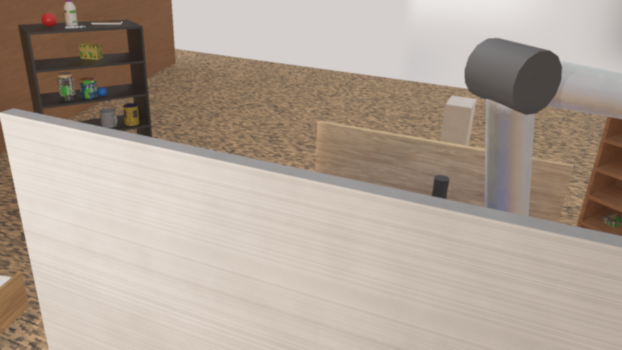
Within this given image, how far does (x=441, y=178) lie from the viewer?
1.053 m

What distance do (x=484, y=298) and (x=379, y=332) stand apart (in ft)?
0.381

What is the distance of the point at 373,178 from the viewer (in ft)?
5.391

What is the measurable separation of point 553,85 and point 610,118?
1721mm

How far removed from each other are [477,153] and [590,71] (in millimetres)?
618

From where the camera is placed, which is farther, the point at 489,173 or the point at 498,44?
the point at 489,173

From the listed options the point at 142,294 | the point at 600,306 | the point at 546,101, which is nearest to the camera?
the point at 600,306

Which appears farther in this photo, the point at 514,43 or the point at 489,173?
the point at 489,173

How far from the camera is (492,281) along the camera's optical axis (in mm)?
463

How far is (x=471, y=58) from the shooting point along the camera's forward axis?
87.5cm

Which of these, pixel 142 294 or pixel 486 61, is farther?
pixel 486 61

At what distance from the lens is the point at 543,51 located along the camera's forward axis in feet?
2.616

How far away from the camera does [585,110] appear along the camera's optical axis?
90.3 centimetres

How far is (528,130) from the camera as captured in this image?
875 mm

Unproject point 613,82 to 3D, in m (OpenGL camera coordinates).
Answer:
(0.506, 0.154, -0.885)

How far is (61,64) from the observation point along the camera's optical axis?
258.8 cm

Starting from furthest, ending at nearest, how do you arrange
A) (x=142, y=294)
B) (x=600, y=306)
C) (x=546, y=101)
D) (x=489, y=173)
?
(x=489, y=173), (x=546, y=101), (x=142, y=294), (x=600, y=306)

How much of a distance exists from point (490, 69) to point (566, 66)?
133 mm

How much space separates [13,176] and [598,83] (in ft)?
2.916

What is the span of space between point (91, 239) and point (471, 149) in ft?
3.644

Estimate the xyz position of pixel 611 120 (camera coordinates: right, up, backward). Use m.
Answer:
(1.304, 0.237, -2.297)

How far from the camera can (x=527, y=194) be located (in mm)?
945

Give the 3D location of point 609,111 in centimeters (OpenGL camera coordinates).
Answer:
(51.5, 10.9, -91.1)
